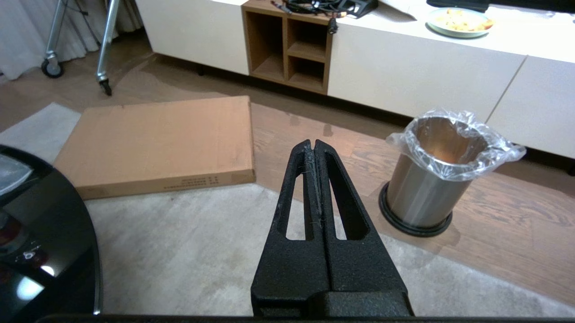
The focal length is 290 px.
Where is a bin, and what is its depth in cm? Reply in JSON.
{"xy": [438, 175], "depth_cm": 66.2}
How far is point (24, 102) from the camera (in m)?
1.47
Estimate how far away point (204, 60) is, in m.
1.45
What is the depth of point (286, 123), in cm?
130.3
